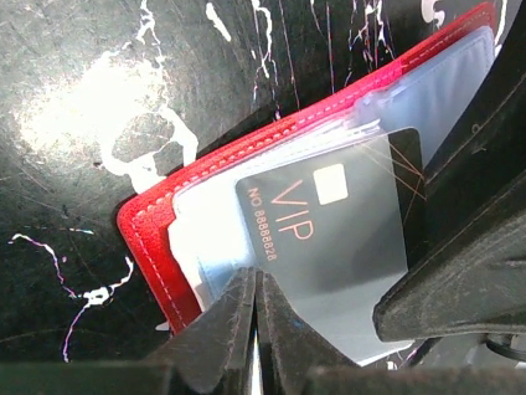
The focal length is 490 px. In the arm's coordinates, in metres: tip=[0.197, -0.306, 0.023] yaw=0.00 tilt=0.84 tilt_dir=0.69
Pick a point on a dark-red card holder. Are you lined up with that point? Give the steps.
Dark-red card holder: at (155, 246)
Spot straight below the gripper: (232, 269)
Offset right in the picture ~ -0.028 m
Offset up in the picture ~ 0.017 m
Picture right, in the arm's axes = (cos(yaw), sin(yaw)) = (cos(0.00), sin(0.00)) = (1.000, 0.000)
Picture up, in the arm's axes = (-sin(yaw), cos(yaw)) = (0.000, 1.000)
Move = offset right * picture right + offset up * picture up = -0.028 * (1.000, 0.000) + 0.017 * (0.000, 1.000) = (-0.028, 0.017) m
Goal = tip + move = (0.197, -0.306) + (-0.028, 0.017) = (0.169, -0.289) m
Distance to move = sqrt((-0.028)**2 + 0.017**2) = 0.033 m
Lined up (within 0.02 m)? 0.033 >= 0.02, so no
